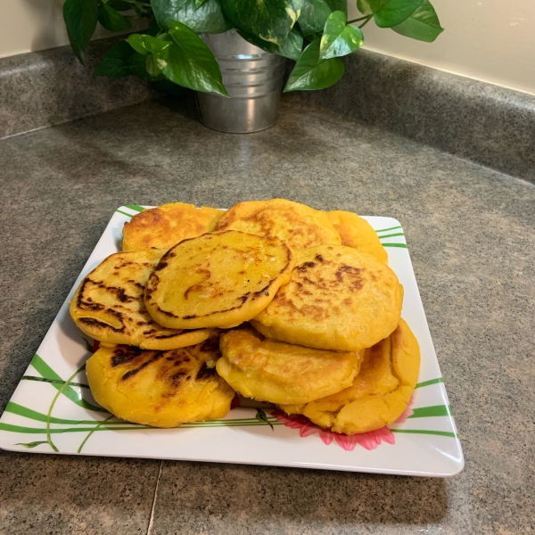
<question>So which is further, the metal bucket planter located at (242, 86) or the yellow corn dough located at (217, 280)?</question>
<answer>the metal bucket planter</answer>
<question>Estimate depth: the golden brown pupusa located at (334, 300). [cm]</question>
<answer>45.0 cm</answer>
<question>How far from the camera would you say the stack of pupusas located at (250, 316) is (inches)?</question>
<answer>17.1 in</answer>
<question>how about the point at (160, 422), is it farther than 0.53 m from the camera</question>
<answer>no</answer>
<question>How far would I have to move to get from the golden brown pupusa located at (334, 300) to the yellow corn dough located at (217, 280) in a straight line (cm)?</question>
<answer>7.5 cm</answer>
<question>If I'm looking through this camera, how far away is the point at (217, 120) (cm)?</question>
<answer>78.3 cm</answer>
